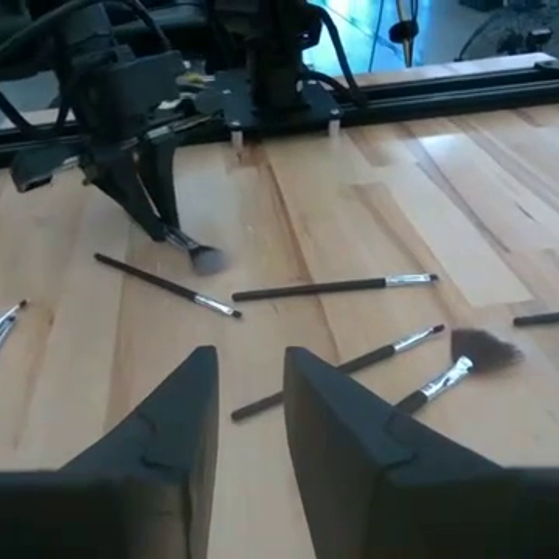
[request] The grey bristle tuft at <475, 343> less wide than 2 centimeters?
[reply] Nope
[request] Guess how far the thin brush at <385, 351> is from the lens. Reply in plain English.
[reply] The thin brush at <385, 351> sits about 29.6 centimeters away.
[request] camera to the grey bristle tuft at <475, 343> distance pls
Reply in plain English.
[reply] Somewhere near 29.6 centimeters.
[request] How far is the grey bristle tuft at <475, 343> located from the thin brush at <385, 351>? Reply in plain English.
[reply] That's roughly 5.4 centimeters.
